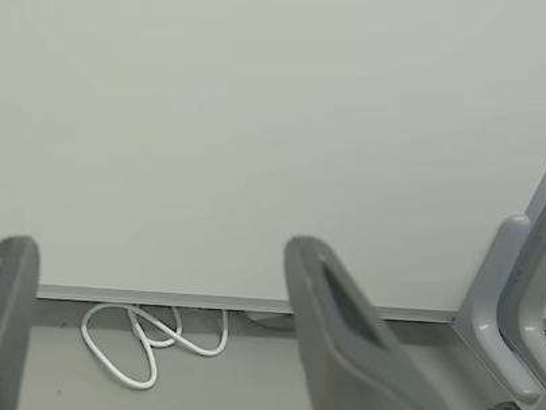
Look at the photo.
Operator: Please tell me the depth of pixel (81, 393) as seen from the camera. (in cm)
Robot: 74.4
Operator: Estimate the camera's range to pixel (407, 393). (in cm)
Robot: 7.4
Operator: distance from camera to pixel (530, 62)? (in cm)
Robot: 78.3
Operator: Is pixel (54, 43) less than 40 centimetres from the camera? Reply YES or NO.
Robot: NO.
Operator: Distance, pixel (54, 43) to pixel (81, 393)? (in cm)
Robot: 39.6
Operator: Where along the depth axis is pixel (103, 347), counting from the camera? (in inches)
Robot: 32.2
